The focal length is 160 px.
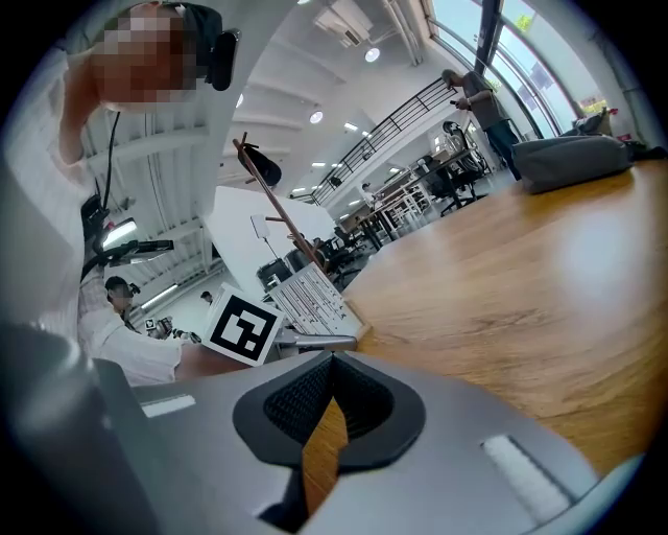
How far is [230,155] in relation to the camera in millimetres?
3739

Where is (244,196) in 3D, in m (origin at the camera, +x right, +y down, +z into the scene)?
(-2.064, -1.669, 3.169)

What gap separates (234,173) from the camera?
172.43 inches

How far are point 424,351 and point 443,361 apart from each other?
26 millimetres

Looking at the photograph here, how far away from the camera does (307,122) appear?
167.88 inches

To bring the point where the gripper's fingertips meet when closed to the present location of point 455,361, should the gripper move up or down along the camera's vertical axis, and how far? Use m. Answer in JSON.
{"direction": "down", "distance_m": 0.033}

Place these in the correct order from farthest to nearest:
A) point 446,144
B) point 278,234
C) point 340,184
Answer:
point 340,184 > point 278,234 > point 446,144

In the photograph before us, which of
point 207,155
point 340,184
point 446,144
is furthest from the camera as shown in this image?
point 340,184

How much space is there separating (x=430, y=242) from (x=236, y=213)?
3414mm

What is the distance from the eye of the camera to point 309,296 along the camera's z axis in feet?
0.785

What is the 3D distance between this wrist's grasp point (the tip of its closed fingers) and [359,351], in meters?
0.134

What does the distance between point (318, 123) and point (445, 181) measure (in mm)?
5642

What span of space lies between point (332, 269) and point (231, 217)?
218.0 centimetres

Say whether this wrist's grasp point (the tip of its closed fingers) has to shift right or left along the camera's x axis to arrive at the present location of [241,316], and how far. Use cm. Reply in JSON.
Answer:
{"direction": "left", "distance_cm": 8.2}

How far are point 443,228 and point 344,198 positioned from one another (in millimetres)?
6254

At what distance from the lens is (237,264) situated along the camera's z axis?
7.870 feet

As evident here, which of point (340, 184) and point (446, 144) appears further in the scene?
point (340, 184)

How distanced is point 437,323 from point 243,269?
283.8 cm

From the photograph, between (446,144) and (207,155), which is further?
(207,155)

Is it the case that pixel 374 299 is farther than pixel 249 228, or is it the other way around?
pixel 249 228

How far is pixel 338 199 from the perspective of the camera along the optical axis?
610.4 centimetres

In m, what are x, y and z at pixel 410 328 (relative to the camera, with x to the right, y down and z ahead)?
(0.103, 0.080, 0.194)

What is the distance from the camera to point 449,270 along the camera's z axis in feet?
0.825

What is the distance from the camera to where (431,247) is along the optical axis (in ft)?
1.308

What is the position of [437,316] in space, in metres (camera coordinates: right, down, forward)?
(0.136, 0.061, 0.181)

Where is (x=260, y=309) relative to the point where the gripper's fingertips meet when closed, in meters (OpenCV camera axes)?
(-0.066, -0.013, 0.039)

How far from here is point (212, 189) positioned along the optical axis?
5.988 ft
